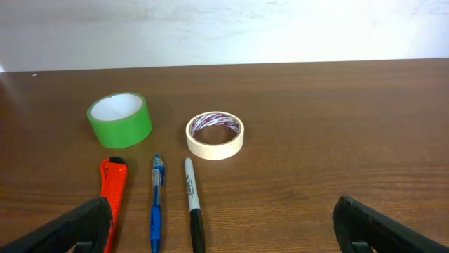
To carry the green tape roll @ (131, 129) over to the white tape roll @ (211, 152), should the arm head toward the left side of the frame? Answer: No.
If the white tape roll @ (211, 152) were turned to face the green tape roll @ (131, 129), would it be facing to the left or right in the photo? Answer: Left.
